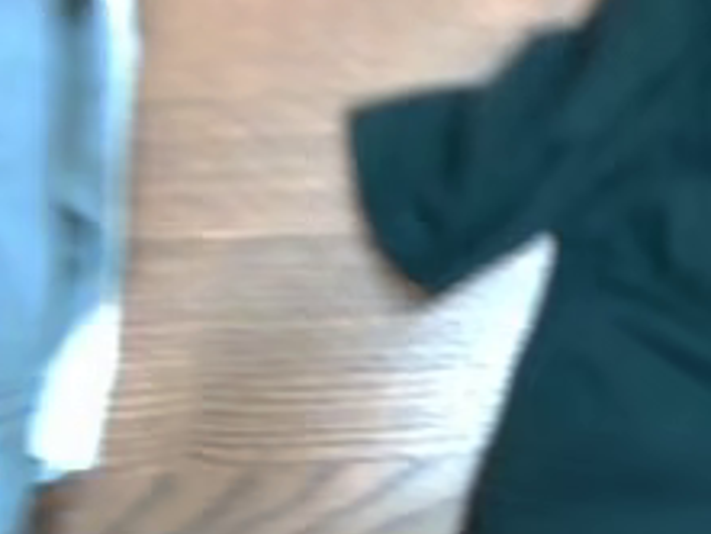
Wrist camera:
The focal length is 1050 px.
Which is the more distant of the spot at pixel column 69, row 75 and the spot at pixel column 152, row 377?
the spot at pixel column 152, row 377
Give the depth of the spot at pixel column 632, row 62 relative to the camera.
around 0.396 m
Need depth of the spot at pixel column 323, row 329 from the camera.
around 0.412 m
